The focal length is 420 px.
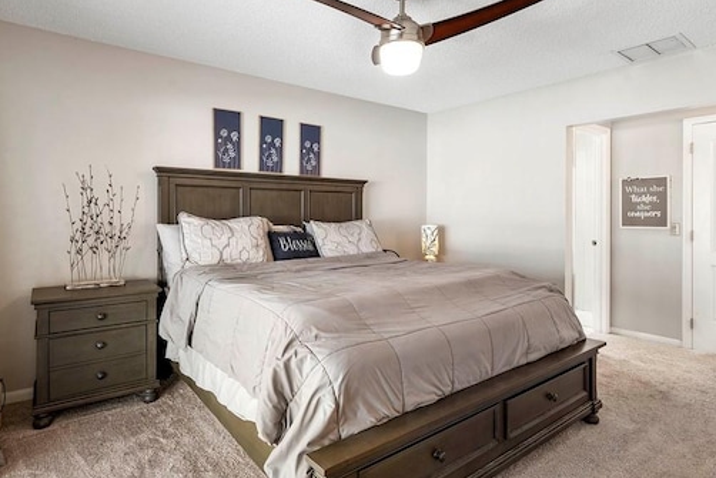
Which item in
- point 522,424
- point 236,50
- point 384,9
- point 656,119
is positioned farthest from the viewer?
point 656,119

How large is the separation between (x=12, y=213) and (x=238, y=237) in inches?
58.9

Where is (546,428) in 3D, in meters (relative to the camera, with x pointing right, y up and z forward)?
(0.97, -0.98, 2.29)

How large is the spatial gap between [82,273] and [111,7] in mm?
1814

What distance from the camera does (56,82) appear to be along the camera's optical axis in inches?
109

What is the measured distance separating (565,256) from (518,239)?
49 centimetres

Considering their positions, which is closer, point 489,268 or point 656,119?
point 489,268

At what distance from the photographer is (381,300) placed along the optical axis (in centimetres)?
200

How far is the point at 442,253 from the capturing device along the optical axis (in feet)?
16.9

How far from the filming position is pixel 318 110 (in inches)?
166

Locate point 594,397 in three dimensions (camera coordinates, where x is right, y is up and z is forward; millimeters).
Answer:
(1393, -936, 2637)

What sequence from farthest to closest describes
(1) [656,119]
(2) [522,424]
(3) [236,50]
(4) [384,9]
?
(1) [656,119]
(3) [236,50]
(4) [384,9]
(2) [522,424]

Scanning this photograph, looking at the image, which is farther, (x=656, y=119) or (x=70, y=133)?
(x=656, y=119)

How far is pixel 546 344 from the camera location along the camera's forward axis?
2.37m

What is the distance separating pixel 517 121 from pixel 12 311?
15.1 ft

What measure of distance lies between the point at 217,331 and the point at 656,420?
8.66 ft

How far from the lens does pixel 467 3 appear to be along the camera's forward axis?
98.7 inches

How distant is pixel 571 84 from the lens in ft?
13.0

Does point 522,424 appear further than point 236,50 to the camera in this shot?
No

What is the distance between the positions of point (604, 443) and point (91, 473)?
262 cm

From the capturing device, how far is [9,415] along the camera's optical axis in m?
2.50

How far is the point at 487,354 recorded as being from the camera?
6.68ft

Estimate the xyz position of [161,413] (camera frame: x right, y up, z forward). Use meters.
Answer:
(-1.23, -1.08, 2.59)
